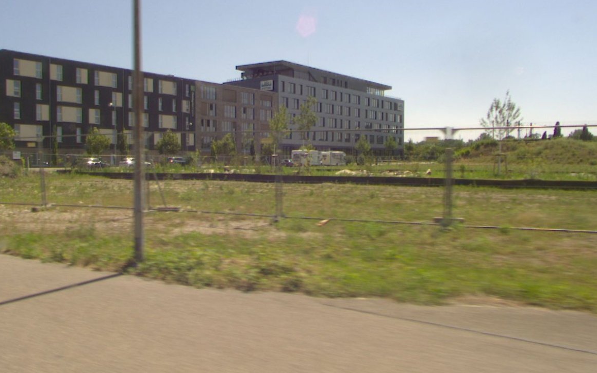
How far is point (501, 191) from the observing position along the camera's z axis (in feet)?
81.0

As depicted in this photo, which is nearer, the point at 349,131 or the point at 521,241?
the point at 521,241

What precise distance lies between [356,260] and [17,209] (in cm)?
1080

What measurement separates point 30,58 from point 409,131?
74.7 meters

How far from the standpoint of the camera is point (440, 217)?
12.6 meters

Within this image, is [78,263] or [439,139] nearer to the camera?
[78,263]

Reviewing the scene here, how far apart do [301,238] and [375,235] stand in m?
1.38

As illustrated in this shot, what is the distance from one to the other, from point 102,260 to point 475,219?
28.2 feet

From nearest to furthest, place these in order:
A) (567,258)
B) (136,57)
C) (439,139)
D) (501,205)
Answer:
(136,57) → (567,258) → (439,139) → (501,205)

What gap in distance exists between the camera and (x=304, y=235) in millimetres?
9443

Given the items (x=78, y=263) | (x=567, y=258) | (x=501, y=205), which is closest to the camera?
(x=78, y=263)

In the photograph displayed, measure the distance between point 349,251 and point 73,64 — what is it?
7935 cm

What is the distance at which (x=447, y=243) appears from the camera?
27.9 feet

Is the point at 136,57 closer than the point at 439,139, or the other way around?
the point at 136,57

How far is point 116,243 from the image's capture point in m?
7.95

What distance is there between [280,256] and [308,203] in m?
9.69

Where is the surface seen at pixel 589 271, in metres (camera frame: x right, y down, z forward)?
(3.58, 1.01, 6.66)

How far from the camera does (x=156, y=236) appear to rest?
8.87 m

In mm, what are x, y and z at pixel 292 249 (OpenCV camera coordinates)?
(-105, 915, 7740)

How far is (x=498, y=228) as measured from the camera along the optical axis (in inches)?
421

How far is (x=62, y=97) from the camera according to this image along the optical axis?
7469cm

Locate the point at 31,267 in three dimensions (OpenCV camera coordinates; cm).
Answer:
(-358, 104, 653)

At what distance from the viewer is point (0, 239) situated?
7955 mm
